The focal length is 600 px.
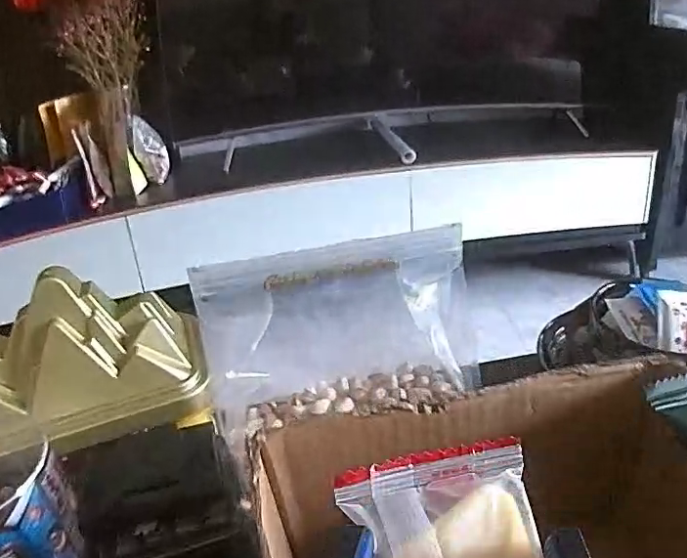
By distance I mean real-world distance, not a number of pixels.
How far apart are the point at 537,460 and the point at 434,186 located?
3.615ft

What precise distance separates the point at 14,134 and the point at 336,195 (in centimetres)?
94.3

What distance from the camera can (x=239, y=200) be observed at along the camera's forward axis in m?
1.31

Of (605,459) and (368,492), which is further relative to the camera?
(605,459)

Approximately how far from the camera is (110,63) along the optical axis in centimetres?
134.8

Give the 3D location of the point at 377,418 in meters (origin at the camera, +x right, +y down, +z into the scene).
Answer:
(0.016, 0.067, 0.285)

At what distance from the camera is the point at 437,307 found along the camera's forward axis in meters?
0.47

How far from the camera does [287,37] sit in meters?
1.46

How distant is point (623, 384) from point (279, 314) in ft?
0.81

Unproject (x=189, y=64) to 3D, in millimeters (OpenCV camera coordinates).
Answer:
(-408, -554, 1443)

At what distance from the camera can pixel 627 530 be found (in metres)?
0.35

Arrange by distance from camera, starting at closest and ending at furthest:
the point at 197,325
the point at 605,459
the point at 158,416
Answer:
the point at 605,459 < the point at 158,416 < the point at 197,325

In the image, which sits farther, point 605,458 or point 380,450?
point 605,458

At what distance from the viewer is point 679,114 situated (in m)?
1.36

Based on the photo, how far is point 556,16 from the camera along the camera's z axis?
4.983 feet

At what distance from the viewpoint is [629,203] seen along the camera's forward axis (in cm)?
146.7

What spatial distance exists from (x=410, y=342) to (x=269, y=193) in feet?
2.98

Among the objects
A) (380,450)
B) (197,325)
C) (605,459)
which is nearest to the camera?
(380,450)

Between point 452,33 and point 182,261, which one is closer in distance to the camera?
point 182,261

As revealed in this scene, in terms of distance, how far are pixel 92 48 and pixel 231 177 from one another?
498 millimetres

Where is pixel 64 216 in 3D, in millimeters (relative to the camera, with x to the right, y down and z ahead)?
(-637, -163, 1262)

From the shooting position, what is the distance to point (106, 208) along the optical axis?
1315 millimetres

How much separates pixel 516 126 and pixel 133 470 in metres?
1.49
